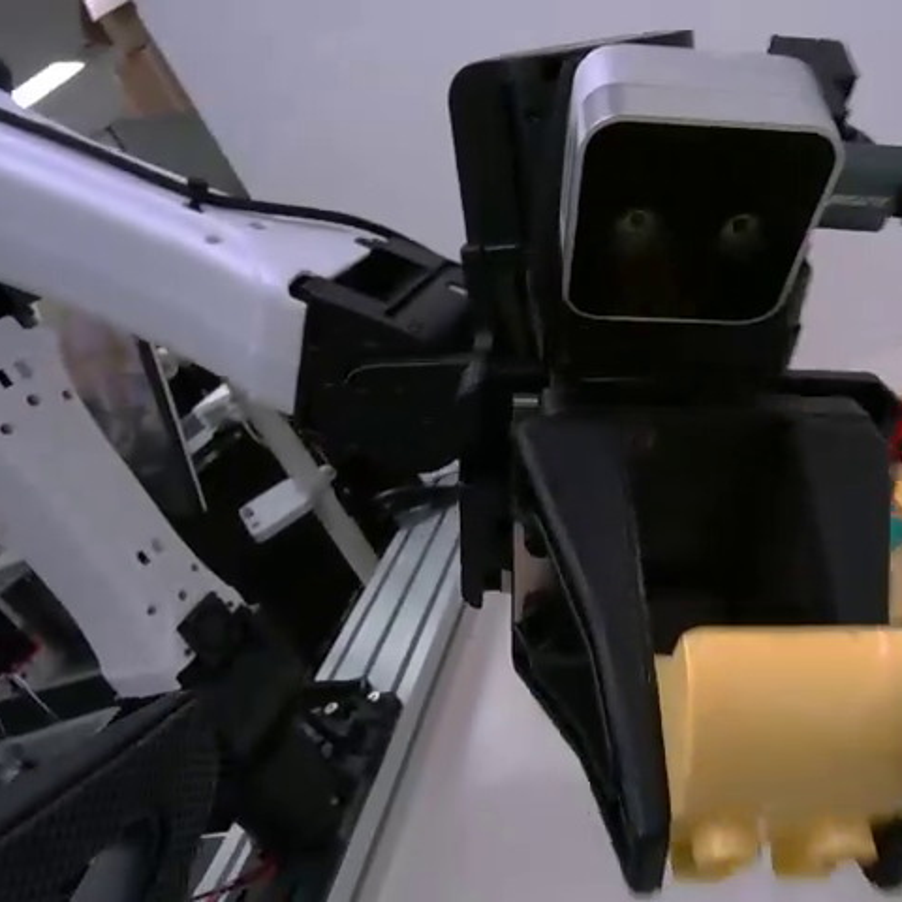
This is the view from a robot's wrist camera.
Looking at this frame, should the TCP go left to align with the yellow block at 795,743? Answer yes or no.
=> no
